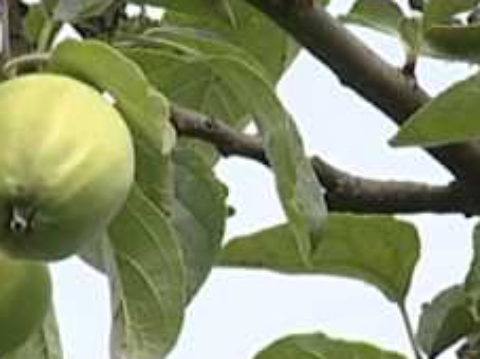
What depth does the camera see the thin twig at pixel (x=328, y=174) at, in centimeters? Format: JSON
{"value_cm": 119.6}
